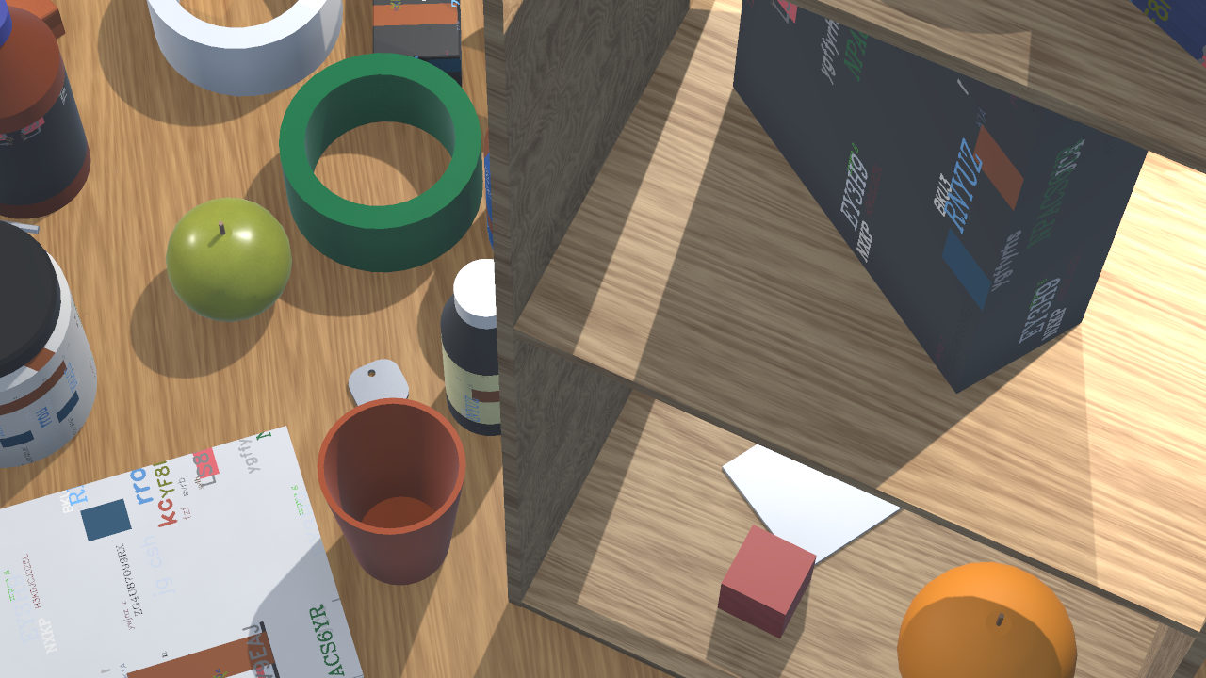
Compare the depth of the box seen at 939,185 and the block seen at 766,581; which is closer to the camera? box
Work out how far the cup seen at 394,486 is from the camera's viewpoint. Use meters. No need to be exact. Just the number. 1.4
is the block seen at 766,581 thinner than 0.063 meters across yes
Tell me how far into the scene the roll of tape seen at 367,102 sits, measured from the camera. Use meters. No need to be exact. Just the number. 1.5
